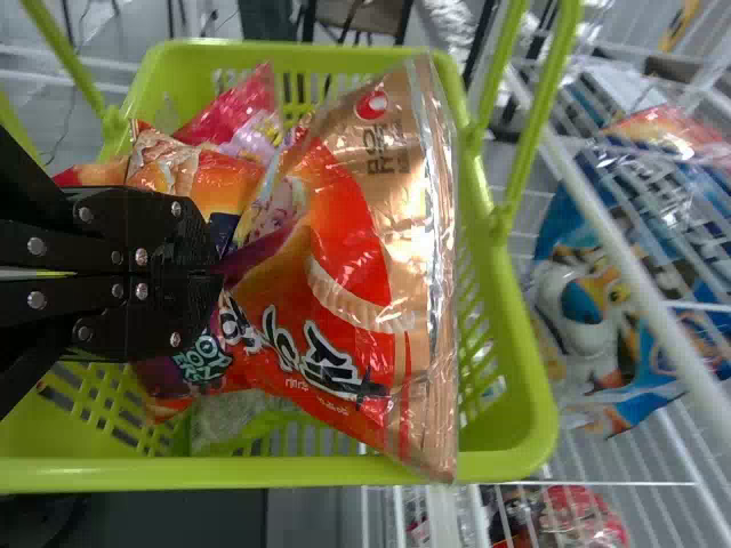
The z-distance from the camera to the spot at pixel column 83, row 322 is 11 cm.
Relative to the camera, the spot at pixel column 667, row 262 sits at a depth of 39 cm.
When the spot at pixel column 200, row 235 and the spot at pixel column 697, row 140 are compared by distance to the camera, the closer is the spot at pixel column 200, row 235.
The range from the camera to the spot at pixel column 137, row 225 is 13 cm.
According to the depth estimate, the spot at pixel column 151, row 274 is 14 cm from the camera.
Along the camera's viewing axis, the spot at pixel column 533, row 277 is 52 cm out.
